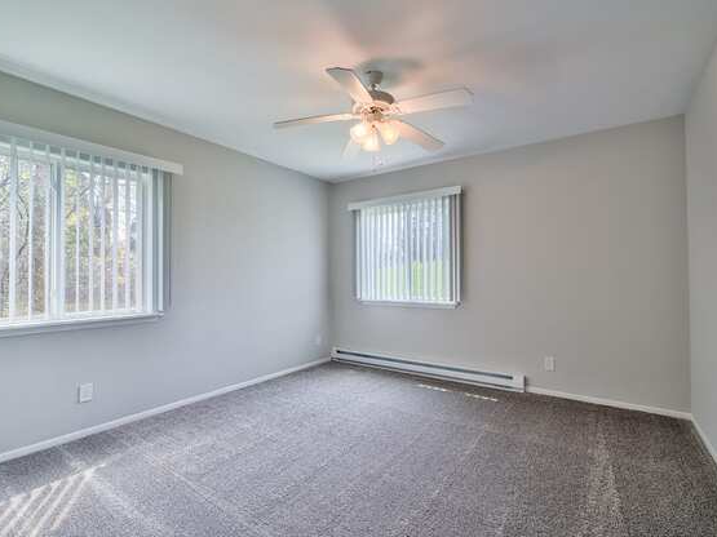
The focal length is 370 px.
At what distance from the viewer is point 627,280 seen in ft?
9.78

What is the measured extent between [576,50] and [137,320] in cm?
339

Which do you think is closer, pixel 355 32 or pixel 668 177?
pixel 355 32

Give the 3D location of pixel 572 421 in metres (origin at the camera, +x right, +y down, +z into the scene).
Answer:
(1.61, 1.14, 2.74)

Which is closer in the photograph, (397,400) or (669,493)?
(669,493)

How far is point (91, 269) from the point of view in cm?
265

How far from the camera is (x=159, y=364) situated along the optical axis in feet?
10.0

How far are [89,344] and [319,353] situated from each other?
8.27 ft

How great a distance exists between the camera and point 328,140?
337 cm

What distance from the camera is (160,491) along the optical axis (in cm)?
195

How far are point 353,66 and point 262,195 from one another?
2.04 m

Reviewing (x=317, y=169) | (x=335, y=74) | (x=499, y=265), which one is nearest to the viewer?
(x=335, y=74)

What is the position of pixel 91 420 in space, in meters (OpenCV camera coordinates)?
(-1.86, 1.06, 2.65)

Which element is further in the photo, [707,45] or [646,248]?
[646,248]

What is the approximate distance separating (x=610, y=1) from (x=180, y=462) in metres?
3.27

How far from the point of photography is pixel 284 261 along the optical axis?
13.8 ft

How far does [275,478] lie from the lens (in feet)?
6.77

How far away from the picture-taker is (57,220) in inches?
98.2

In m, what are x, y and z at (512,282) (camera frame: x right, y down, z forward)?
(1.48, 0.13, 3.53)

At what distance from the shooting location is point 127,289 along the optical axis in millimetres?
2859

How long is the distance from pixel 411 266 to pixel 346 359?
147 centimetres

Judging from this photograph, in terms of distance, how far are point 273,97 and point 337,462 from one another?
7.94ft

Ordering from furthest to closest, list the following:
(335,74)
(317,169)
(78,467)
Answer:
(317,169) > (78,467) > (335,74)
